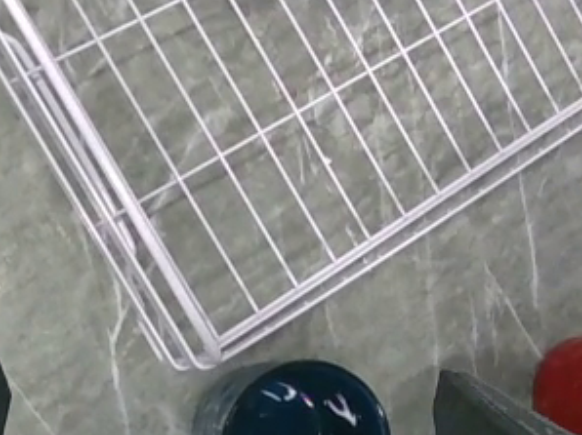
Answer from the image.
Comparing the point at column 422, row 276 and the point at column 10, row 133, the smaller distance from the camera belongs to the point at column 10, row 133.
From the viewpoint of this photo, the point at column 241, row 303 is 454 millimeters away.
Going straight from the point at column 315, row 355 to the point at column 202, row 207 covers 113 millimeters.
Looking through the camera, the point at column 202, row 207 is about 456 millimeters away.
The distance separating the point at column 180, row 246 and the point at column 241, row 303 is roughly 49 millimeters.
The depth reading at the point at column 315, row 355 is 464 millimeters.
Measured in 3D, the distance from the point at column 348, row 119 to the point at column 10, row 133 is 207 millimeters.
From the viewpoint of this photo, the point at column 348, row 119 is 499 millimeters away.
